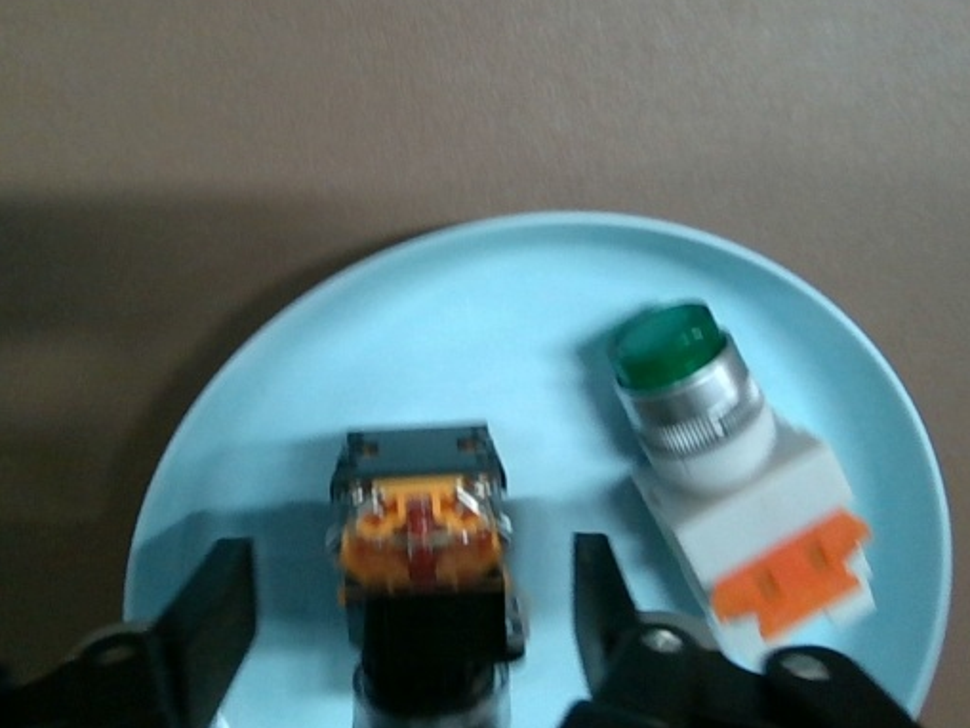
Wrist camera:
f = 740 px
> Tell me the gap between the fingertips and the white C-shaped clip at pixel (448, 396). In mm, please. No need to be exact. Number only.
No white C-shaped clip visible
